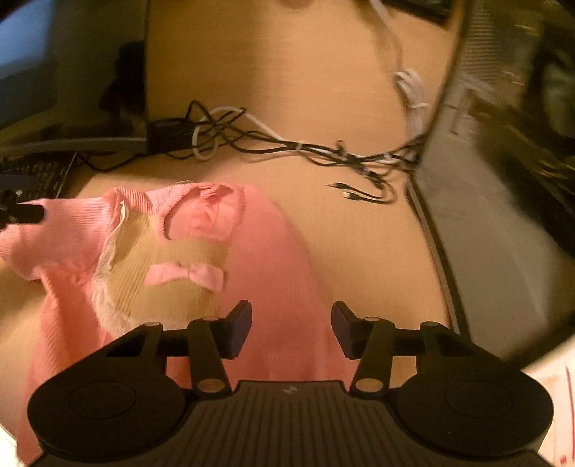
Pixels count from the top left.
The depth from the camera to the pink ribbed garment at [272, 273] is 9.2 inches.
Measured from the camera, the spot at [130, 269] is 8.8 inches away.
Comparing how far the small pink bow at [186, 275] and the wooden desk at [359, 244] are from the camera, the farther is the wooden desk.
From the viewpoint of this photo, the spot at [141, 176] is 14.0 inches away.
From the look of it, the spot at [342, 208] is 14.3 inches from the camera.
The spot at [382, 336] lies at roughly 3.3 inches from the camera.
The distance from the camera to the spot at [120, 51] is 7.4 inches.
